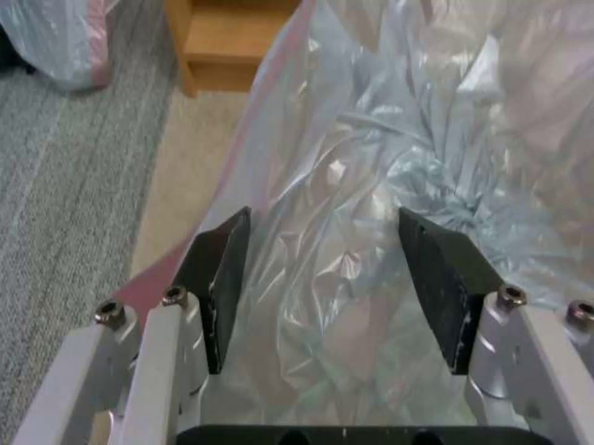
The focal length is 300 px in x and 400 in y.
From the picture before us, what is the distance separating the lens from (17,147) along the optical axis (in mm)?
468

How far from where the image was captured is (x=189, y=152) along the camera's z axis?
48.7 centimetres

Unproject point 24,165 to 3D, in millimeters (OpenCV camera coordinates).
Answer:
(-414, -62, 457)

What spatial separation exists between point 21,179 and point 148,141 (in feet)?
0.59

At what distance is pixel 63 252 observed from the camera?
41.4 cm

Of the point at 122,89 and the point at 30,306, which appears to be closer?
the point at 30,306

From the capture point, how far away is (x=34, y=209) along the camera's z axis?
17.06 inches

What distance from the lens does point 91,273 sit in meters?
0.41

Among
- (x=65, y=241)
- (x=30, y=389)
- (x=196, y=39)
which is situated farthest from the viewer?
(x=196, y=39)

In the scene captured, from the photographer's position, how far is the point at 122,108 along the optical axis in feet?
1.69

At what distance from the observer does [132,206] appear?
0.45 meters

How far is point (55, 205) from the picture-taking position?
0.44 m

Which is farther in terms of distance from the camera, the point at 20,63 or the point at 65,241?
the point at 20,63

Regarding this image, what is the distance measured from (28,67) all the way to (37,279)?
1.045 feet

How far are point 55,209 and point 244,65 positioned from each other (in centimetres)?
32.5

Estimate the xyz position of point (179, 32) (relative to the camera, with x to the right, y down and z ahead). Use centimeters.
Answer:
(-17.6, -21.2, 45.3)

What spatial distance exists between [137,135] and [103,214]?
0.11 m

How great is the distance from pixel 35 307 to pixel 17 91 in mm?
309

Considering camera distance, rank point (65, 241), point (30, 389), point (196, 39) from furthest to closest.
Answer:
point (196, 39), point (65, 241), point (30, 389)

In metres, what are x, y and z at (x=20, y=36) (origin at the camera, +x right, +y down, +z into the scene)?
(-0.419, -0.210, 0.458)

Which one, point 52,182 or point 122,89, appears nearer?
point 52,182

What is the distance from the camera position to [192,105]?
1.712 feet

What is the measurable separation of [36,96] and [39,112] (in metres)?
0.03
